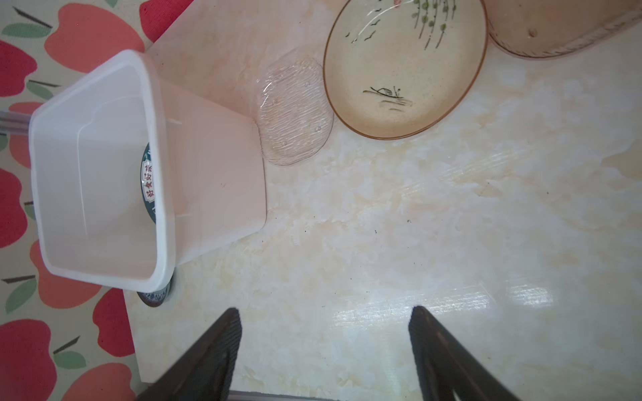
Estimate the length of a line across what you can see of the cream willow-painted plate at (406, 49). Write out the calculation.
True span ≈ 17.6 cm
Opposite edges: (323, 69), (479, 69)
Span in the image = 479 − 323 = 156 px
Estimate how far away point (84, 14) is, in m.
0.415
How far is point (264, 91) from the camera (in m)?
0.372
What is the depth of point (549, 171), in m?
0.227
